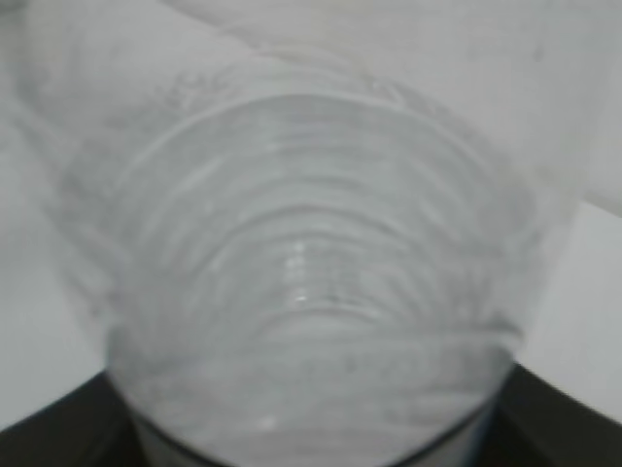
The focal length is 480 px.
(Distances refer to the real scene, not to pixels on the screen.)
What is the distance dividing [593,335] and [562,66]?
7.37 inches

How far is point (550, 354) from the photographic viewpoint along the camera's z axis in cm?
27.0

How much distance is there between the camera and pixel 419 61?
41.3cm

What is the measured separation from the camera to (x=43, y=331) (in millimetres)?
261

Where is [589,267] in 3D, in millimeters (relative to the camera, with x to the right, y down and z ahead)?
(187, 34, 326)

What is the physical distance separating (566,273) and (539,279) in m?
0.021

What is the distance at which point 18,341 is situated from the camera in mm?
255

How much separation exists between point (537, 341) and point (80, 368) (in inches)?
9.85

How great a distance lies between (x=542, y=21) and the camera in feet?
1.102

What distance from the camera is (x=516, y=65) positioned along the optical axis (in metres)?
0.365

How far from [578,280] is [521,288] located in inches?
1.93

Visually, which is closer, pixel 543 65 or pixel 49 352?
pixel 49 352

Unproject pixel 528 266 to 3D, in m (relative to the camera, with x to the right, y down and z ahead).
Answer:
(0.138, 0.032, 0.309)

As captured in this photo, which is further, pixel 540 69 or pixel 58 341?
pixel 540 69

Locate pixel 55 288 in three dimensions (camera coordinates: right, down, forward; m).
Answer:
(-0.152, 0.043, 0.284)

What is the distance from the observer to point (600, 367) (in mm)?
266

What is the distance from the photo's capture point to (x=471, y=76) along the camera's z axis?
0.391m

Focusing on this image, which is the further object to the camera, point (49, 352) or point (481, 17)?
point (481, 17)

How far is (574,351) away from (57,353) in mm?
283

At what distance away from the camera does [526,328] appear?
0.283 metres

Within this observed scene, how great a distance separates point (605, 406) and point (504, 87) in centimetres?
23.9
